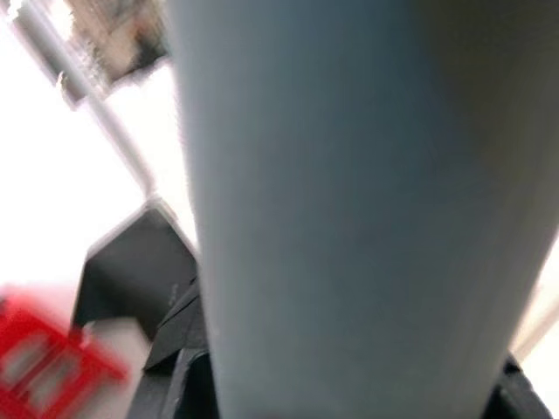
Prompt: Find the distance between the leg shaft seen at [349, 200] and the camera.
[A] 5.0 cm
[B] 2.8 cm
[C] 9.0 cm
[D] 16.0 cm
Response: [A]

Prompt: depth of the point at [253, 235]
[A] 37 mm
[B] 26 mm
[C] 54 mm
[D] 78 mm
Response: [C]

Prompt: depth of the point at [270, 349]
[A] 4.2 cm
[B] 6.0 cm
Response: [B]

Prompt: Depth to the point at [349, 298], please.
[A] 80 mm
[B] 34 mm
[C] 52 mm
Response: [C]

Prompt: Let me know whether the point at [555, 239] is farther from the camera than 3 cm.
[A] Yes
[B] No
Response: [A]

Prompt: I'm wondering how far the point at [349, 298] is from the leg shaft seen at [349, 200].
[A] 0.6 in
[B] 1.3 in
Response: [A]

